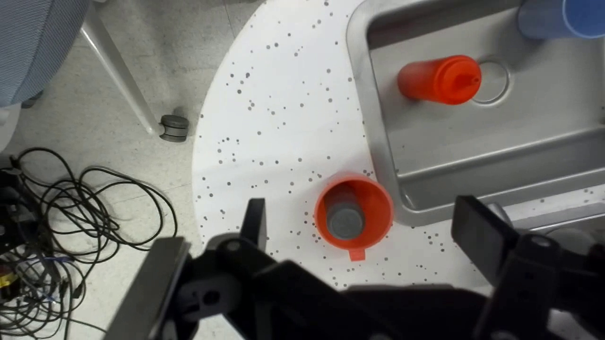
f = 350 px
The estimated width of the orange cup at (375, 208) is 0.05 m.
The grey sink basin at (378, 131) lies at a distance from the red bottle at (437, 80) of about 0.05 m.
The distance from the grey block at (346, 223) to the orange cup at (375, 208) is 0.03 m.
